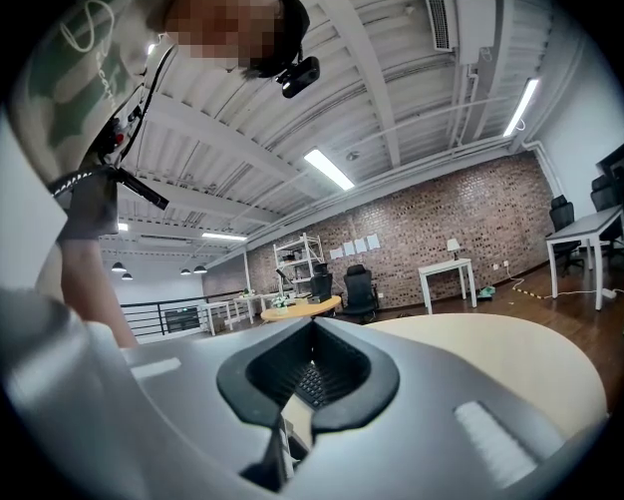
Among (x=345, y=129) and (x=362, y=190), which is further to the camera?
(x=362, y=190)

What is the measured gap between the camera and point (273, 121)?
4.781 feet

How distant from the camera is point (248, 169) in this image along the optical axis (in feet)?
7.24

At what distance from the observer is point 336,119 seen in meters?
1.56

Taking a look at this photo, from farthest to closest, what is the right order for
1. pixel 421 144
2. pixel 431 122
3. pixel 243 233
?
pixel 243 233 → pixel 421 144 → pixel 431 122

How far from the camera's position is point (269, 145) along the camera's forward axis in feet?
6.00

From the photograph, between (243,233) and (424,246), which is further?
(243,233)

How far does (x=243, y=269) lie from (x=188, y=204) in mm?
3085

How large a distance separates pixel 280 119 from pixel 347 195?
191.0 cm

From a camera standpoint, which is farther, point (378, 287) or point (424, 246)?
point (378, 287)

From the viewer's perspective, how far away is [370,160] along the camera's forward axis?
2.46 meters

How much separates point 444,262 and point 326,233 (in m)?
2.53

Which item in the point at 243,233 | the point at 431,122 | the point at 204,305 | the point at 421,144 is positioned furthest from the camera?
the point at 243,233

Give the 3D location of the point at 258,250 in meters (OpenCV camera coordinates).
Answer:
(-1.778, 0.041, 4.847)

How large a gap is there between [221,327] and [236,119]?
14.686 feet

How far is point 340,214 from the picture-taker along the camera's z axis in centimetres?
337.2

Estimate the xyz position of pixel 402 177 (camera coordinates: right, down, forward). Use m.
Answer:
(1.733, -1.386, 2.424)

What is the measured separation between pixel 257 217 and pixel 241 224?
0.89 metres

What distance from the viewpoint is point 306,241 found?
10.230ft

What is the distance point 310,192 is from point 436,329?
2.81 metres

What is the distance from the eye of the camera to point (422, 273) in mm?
2007

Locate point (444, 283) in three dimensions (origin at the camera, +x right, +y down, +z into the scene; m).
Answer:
(2.405, 0.651, 2.179)

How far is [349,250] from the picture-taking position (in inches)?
127.38
